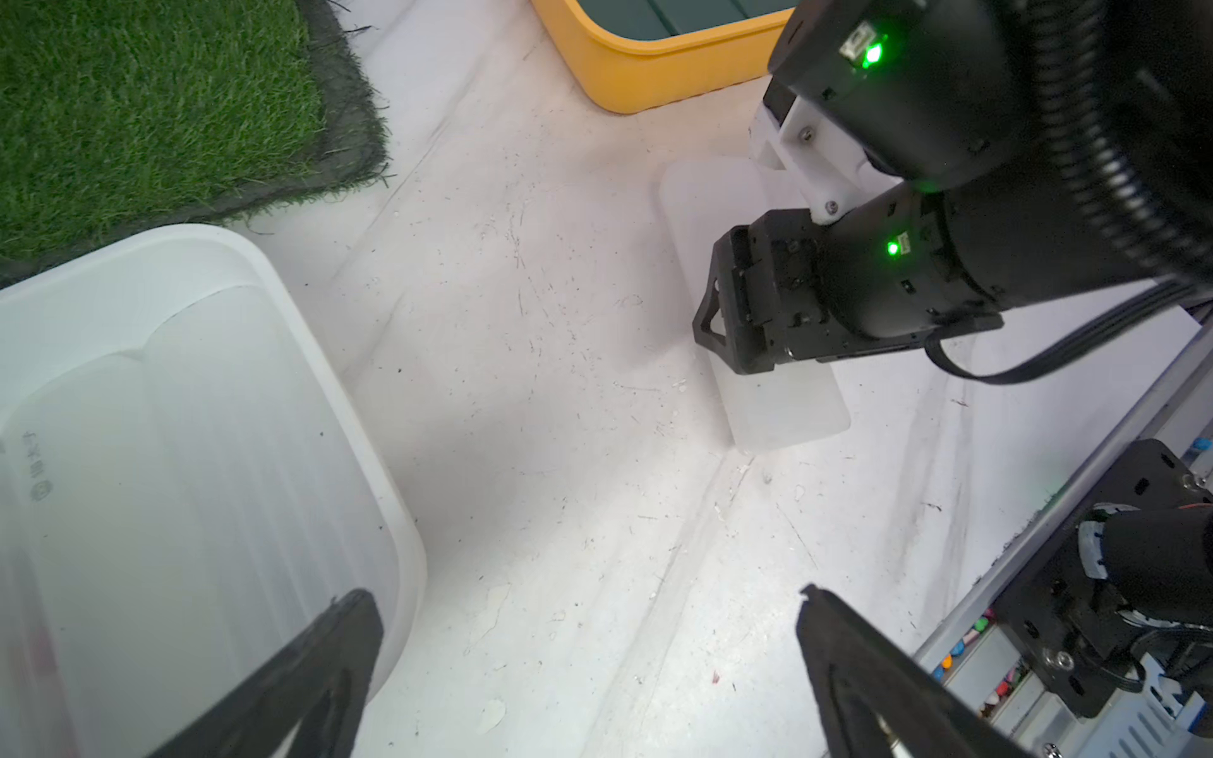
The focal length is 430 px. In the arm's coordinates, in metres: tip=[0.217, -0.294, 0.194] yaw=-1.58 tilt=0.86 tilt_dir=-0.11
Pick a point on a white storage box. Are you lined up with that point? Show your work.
White storage box: pixel (199, 498)
Where the gripper would land if lowered vertically: (565, 580)
Gap right in the picture ≈ -0.199 m
Gap up in the picture ≈ 0.039 m
Picture right, in the arm's axes = (cos(yaw), sin(yaw)) = (cos(-1.58), sin(-1.58)) = (-0.009, -1.000)
Picture up, in the arm's axes = (-sin(yaw), cos(yaw)) = (1.000, -0.009)
Move = gap right × picture right + gap up × picture up = -0.199 × (-0.009, -1.000) + 0.039 × (1.000, -0.009) = (0.041, 0.199) m
Goal = tip + move = (0.217, -0.294) + (0.041, 0.199) = (0.258, -0.095) m
Length of the move = √(0.041² + 0.199²) = 0.203 m
Lined up (within 0.02 m)? 0.203 ≥ 0.02, so no
